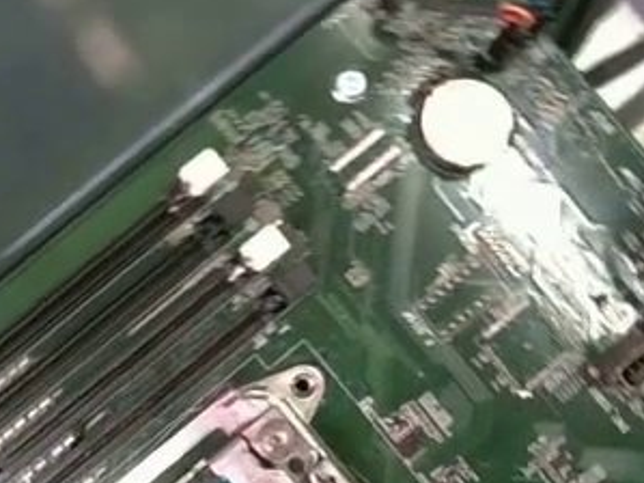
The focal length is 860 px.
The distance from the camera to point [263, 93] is 20.1cm.
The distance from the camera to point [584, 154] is 20.6cm.
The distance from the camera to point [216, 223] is 18.5cm.
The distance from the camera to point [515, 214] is 20.3cm.
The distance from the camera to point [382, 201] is 20.0cm.
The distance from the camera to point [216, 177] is 18.2cm.
